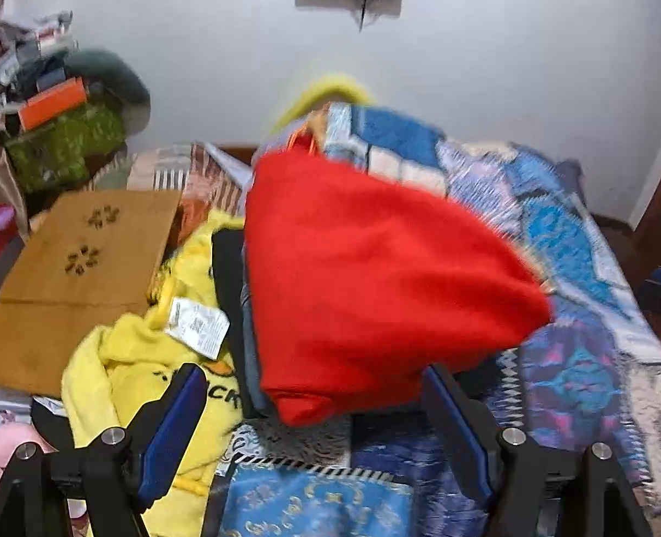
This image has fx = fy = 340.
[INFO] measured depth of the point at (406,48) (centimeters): 111.7
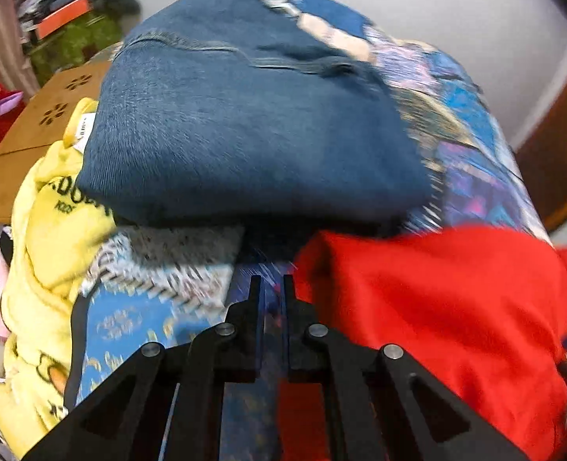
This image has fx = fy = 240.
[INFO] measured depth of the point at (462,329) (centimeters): 10.5
